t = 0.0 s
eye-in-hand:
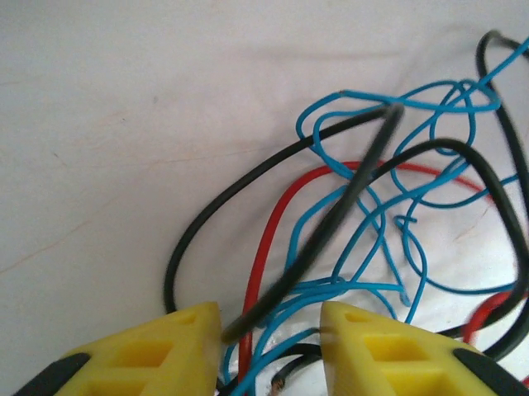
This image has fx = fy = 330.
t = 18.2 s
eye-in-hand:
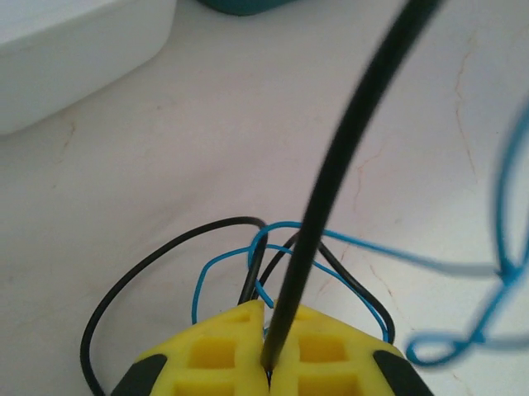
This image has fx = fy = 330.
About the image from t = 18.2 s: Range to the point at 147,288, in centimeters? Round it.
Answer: 14
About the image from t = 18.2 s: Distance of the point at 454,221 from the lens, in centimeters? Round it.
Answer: 22
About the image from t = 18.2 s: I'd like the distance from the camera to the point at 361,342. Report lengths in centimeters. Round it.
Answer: 7
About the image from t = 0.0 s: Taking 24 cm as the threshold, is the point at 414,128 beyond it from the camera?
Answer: No.
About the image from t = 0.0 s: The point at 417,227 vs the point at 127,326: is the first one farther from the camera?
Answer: Yes.
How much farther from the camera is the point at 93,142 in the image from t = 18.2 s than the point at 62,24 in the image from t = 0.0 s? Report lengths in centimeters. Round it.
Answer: 7
